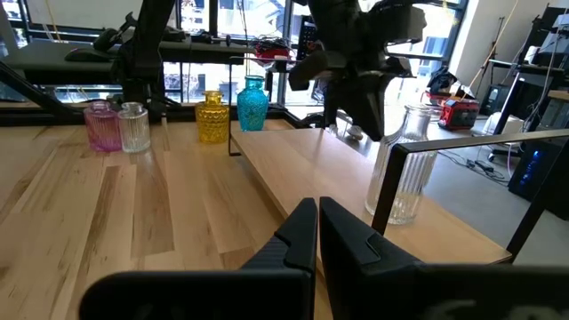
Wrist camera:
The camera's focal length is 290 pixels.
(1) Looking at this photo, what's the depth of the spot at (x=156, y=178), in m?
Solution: 0.452 m
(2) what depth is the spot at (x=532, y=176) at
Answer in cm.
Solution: 234.5 cm
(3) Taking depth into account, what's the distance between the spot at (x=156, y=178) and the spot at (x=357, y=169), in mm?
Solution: 317 mm
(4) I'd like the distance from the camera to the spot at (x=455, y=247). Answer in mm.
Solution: 297 mm
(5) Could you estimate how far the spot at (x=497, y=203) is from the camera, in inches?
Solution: 89.1 in
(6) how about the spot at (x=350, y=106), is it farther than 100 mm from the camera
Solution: Yes
